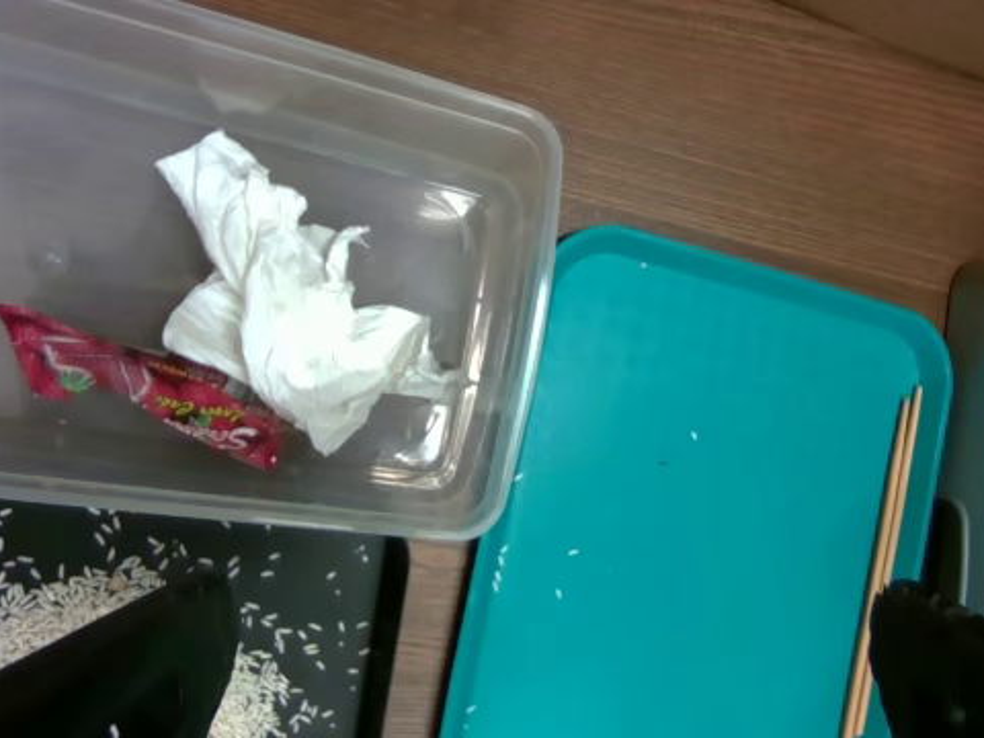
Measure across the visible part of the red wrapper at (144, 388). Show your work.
Physical size ≈ 12.9 cm
Edge pixels: (10, 344), (281, 433)
Apparent size = √((281 − 10)² + (433 − 344)²) = 285 px
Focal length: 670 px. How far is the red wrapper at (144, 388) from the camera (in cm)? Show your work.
Distance from the camera = focal length × physical size / apparent size = 670 × 12.9 / 285 = 30.3 cm
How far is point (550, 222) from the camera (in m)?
0.286
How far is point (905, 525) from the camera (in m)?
0.455
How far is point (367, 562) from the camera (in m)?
0.361
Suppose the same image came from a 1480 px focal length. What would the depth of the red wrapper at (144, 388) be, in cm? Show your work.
Distance from the camera = focal length × physical size / apparent size = 1480 × 12.9 / 285 = 67.0 cm
